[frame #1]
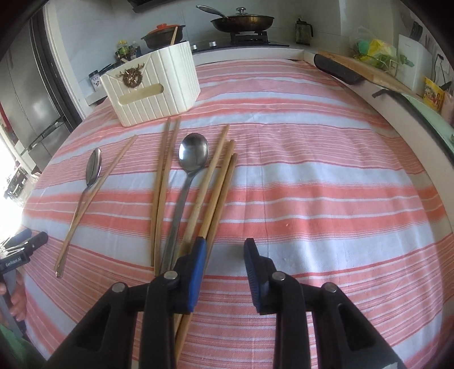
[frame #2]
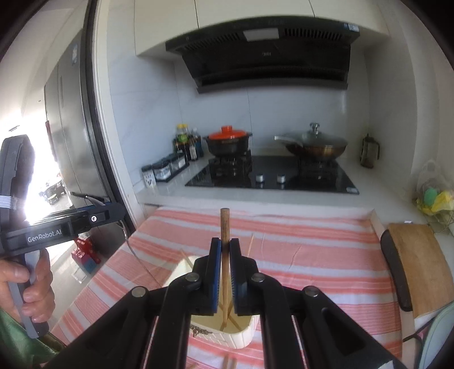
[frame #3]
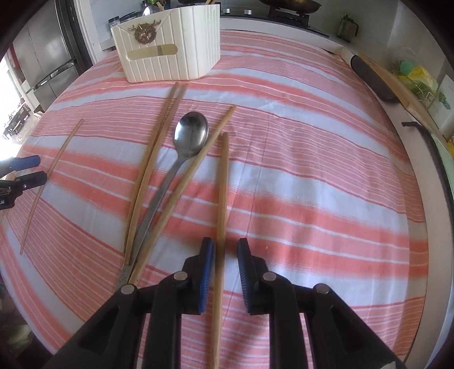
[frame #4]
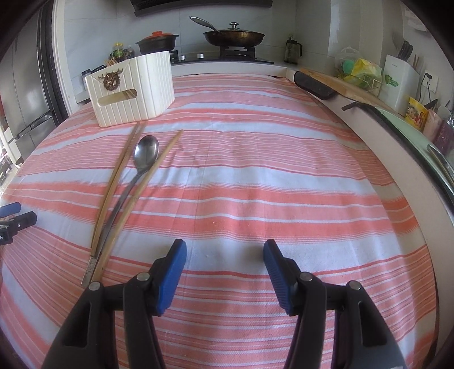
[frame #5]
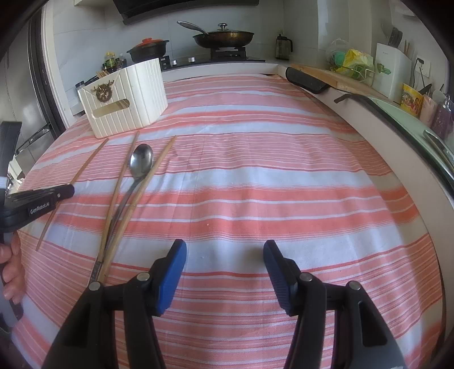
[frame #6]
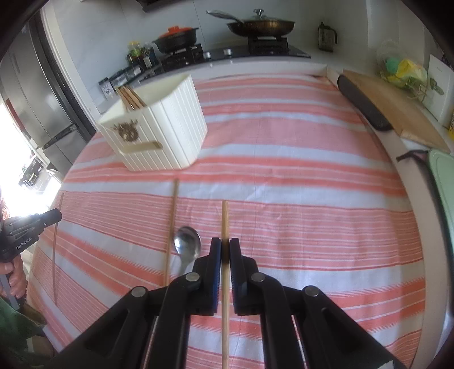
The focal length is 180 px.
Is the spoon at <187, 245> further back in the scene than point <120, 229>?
No
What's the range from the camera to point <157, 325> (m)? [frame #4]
Depth: 0.083 metres.
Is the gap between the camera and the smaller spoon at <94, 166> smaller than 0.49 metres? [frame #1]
Yes
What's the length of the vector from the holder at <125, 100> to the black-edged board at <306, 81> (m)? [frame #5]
About 0.428 metres apart.
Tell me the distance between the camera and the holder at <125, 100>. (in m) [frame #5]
Roughly 0.238 metres from the viewpoint.
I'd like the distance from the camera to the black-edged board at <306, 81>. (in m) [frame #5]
I'd estimate 0.347 metres.
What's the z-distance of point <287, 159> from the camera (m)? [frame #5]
Point <287, 159> sits about 0.189 metres away.
